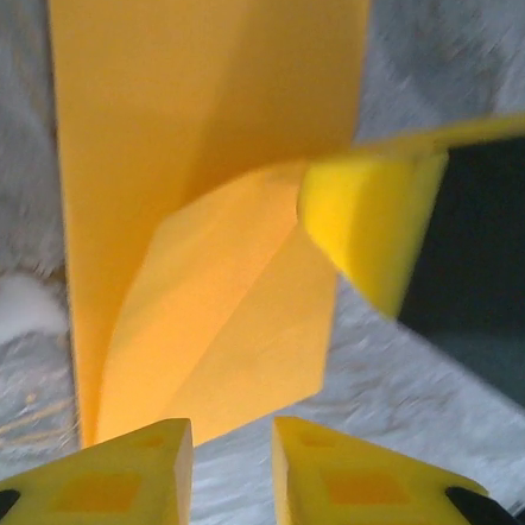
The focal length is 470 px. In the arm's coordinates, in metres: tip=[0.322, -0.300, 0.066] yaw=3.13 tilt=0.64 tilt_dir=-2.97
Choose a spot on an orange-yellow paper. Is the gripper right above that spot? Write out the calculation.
Orange-yellow paper: at (191, 83)
Going straight down, the gripper lands at: (128, 348)
Error right in the image ≈ 0.022 m
Error up in the image ≈ 0.068 m
Image right, in the arm's axes = (cos(yaw), sin(yaw)) = (cos(3.13), sin(3.13)) = (-1.000, 0.012)
Image up, in the arm's axes = (-sin(yaw), cos(yaw)) = (-0.012, -1.000)
Move = error right × image right + error up × image up = 0.022 × (-1.000, 0.012) + 0.068 × (-0.012, -1.000) = (-0.023, -0.068) m
Goal = tip + move = (0.322, -0.300) + (-0.023, -0.068) = (0.299, -0.368) m
Length of the move = √((-0.023)² + (-0.068)²) = 0.072 m
Lined up (within 0.02 m)? 0.072 ≥ 0.02, so no
